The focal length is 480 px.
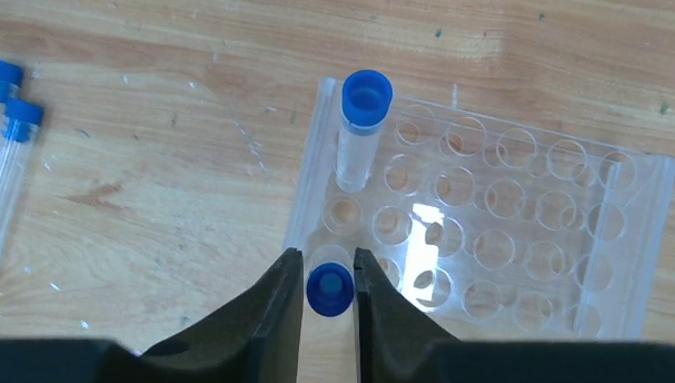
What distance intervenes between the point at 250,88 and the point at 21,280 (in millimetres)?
130

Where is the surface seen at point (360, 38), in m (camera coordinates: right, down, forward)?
(0.010, -0.066, 0.208)

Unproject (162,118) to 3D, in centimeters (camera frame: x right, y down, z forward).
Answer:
(-7.6, -3.2, 21.0)

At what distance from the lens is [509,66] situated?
0.206 metres

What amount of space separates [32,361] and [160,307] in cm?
18.5

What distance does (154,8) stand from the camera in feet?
0.694

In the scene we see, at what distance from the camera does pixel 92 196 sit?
0.210 meters

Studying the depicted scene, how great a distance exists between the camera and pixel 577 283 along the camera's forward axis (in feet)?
0.665

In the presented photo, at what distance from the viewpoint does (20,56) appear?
0.697 ft

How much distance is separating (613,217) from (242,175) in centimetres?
16.1

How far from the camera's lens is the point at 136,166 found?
210 mm

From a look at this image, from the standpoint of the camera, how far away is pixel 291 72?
0.209 metres

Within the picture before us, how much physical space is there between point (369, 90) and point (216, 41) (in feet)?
0.373

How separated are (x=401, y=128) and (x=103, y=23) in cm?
13.8

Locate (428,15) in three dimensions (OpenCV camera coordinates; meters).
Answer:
(0.040, -0.077, 0.208)

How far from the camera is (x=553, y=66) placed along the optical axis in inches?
8.10

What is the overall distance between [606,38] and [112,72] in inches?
8.51

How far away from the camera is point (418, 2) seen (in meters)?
0.208
